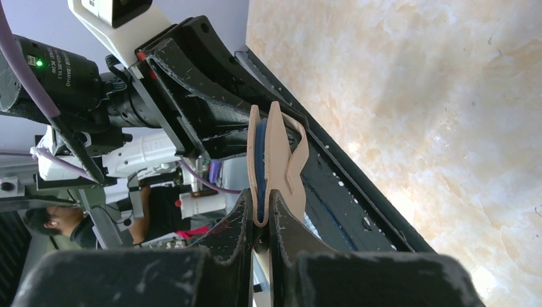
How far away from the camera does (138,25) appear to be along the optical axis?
0.190m

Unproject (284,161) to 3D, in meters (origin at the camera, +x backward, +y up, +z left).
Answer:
(-0.156, -0.003, -0.007)

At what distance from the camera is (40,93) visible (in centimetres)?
18.4

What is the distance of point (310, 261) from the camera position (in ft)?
0.107

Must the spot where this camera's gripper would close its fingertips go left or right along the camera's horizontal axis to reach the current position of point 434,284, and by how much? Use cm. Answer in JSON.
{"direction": "right", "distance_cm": 2.2}

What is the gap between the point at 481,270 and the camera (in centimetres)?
22.8

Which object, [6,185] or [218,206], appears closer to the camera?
[6,185]

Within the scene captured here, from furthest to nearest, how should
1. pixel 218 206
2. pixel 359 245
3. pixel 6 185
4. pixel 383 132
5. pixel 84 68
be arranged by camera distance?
pixel 218 206 → pixel 6 185 → pixel 359 245 → pixel 383 132 → pixel 84 68

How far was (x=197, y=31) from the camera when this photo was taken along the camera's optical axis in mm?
204

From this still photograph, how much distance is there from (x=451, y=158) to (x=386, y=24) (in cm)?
15.1

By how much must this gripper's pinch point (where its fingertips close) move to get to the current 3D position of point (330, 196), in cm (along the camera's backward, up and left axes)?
(-26.6, -4.1, -9.3)

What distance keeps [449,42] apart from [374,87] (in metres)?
0.090

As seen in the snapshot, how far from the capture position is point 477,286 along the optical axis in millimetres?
233

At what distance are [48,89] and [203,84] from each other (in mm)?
115

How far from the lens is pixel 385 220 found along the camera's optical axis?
325mm

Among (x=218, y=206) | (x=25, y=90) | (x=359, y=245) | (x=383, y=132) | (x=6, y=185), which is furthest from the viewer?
(x=218, y=206)

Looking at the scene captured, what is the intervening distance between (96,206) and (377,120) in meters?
0.787

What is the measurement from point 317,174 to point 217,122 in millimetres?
260

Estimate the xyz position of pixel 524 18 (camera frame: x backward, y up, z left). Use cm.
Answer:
(-18.3, 9.1, -16.9)

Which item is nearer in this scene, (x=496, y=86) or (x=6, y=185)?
(x=496, y=86)

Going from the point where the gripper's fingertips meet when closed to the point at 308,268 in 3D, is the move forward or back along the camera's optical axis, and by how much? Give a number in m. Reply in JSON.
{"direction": "back", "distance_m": 0.117}

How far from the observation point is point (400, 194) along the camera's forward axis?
0.297 meters

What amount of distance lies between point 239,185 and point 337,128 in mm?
532

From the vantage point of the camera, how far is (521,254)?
0.201 metres

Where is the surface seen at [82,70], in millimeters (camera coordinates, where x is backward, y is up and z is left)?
(-216, 67, 149)

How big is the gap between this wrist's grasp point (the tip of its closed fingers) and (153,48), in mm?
125

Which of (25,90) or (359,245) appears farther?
(359,245)
